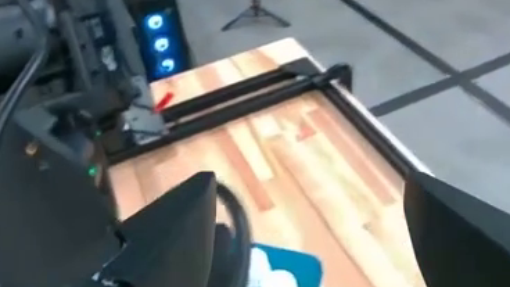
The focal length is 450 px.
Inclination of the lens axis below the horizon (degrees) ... 44
